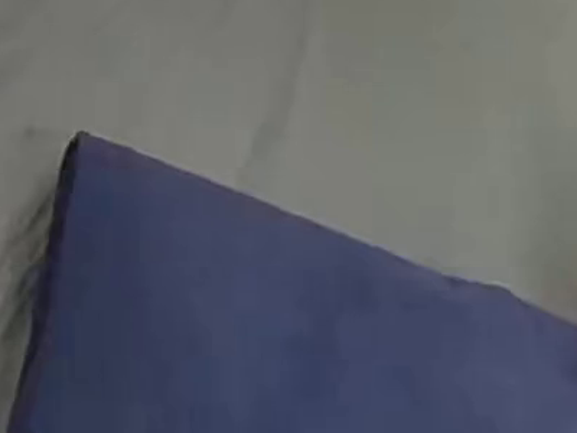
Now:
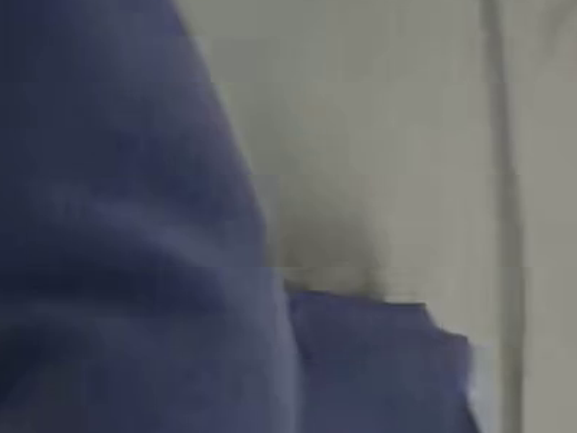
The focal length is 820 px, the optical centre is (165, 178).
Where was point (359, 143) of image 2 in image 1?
out of view
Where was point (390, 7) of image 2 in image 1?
out of view
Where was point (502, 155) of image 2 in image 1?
out of view
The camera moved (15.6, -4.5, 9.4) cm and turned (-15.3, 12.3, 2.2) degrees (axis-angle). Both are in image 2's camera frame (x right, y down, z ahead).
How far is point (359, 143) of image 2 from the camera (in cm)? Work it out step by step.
Same point in image 1: out of view, so can't triangulate
Estimated depth ~ 41.4 cm
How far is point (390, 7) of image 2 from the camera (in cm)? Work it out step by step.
Same point in image 1: out of view, so can't triangulate
Estimated depth ~ 47.7 cm
